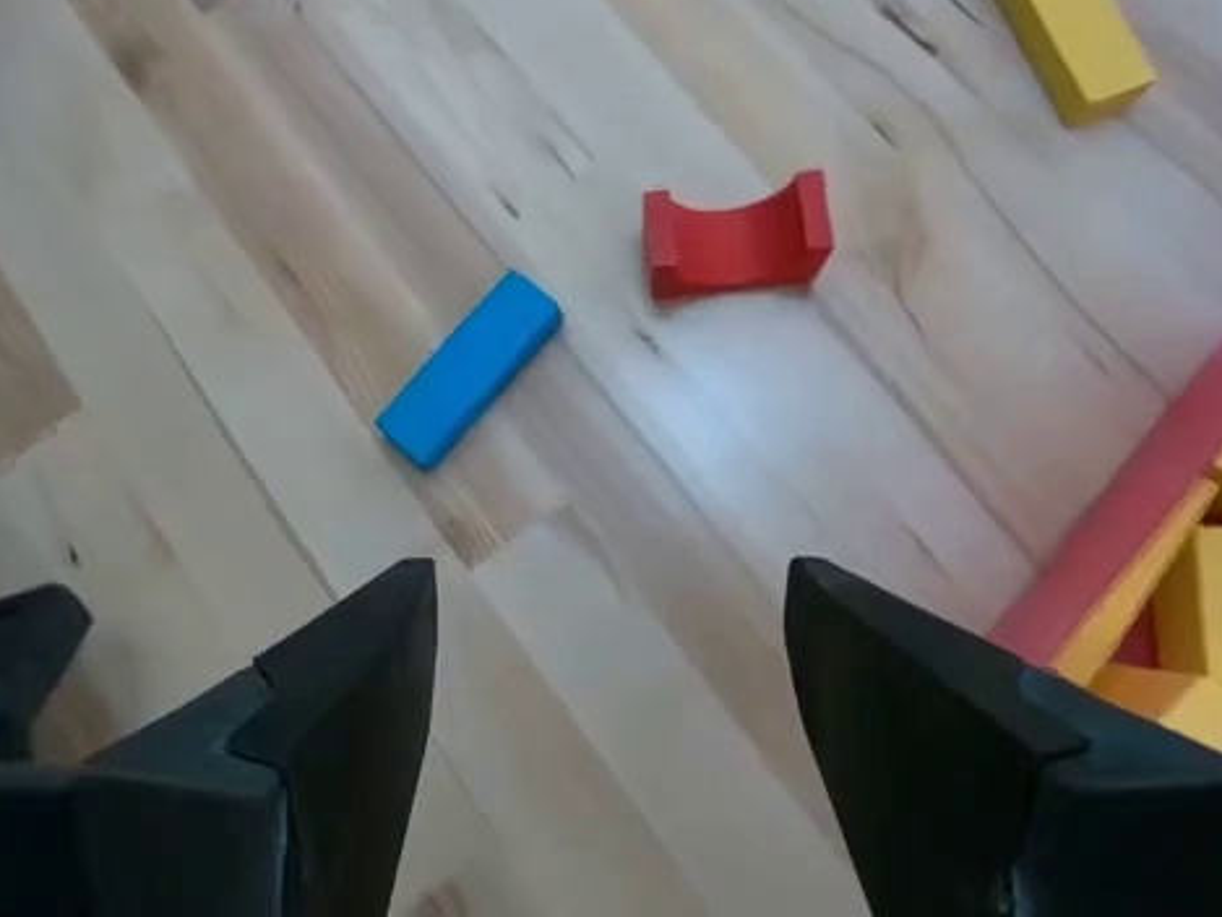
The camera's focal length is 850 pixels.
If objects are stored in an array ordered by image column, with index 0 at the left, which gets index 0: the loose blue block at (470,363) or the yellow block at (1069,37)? the loose blue block
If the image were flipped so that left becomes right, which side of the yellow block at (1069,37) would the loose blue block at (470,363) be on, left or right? right
